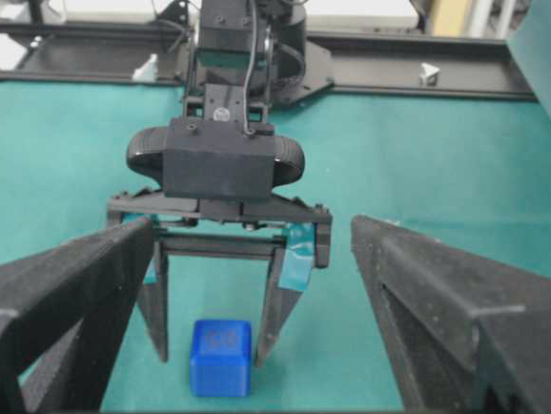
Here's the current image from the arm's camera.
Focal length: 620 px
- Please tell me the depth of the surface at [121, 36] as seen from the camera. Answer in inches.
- 32.6 in.
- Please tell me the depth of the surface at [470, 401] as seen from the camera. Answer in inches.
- 3.9 in.
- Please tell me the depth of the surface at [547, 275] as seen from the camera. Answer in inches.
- 21.2 in.
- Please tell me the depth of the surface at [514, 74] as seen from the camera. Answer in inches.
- 32.5 in.
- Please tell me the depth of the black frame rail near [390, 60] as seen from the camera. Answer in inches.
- 32.4 in.
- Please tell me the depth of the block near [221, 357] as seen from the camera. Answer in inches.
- 15.7 in.
